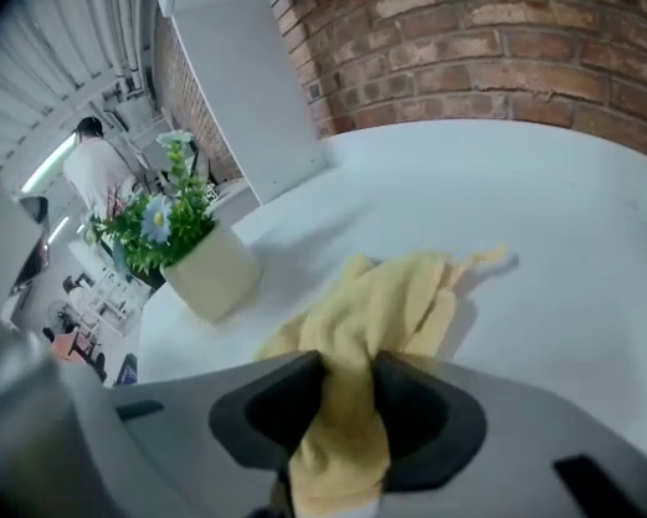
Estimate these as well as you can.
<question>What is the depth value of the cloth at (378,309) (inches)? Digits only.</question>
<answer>4.4</answer>
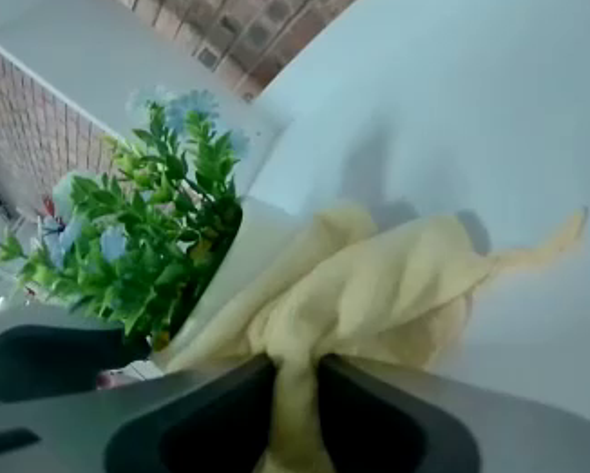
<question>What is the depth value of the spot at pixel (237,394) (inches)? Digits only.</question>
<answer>3.2</answer>
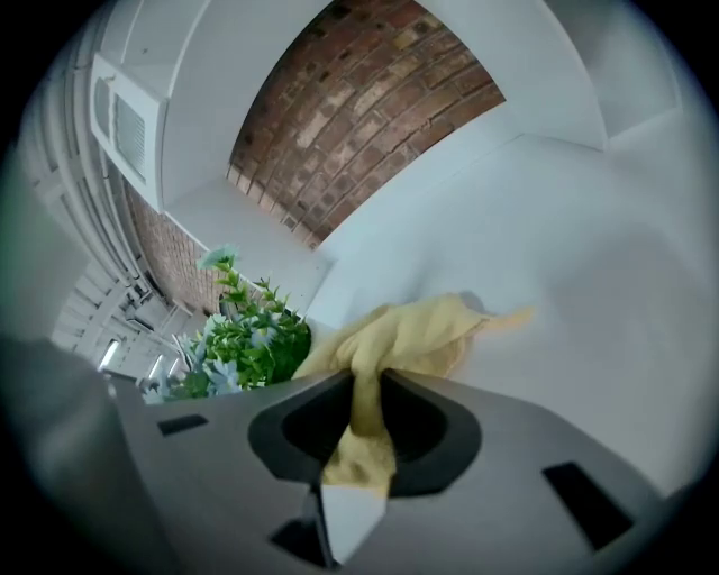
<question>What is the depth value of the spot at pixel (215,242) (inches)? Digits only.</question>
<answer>13.9</answer>
